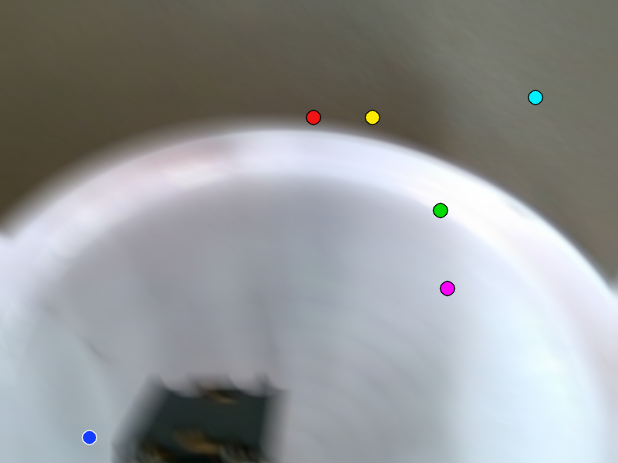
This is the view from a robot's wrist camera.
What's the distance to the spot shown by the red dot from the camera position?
about 16.0 cm
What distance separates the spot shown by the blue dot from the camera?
about 17.4 cm
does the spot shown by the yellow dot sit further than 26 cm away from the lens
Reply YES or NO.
NO
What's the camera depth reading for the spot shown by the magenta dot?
about 16.0 cm
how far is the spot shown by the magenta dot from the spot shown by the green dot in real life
about 2.0 cm
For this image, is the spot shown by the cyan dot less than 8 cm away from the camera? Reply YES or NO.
NO
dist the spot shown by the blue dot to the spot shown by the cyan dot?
about 14.0 cm
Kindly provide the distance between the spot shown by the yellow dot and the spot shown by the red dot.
about 1.4 cm
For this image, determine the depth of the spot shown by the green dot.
about 15.1 cm
